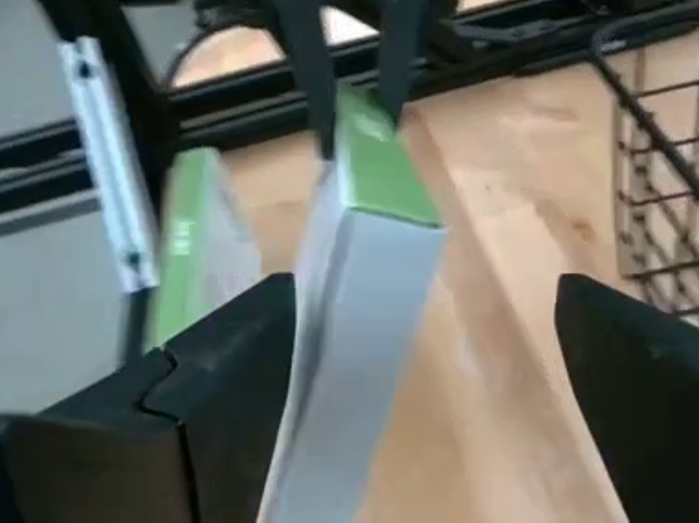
Give the distance from the end effector fingertips to the pale-green strip at (364, 259). (Unit: m)
=> 0.014 m.
